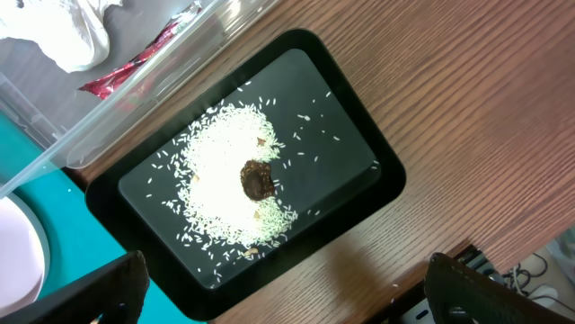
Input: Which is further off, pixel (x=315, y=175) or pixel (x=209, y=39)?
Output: Pixel (x=315, y=175)
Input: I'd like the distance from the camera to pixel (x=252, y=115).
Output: About 30.2 centimetres
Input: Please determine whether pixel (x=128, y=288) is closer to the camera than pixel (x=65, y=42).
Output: Yep
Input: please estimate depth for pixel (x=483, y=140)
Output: About 31.7 centimetres
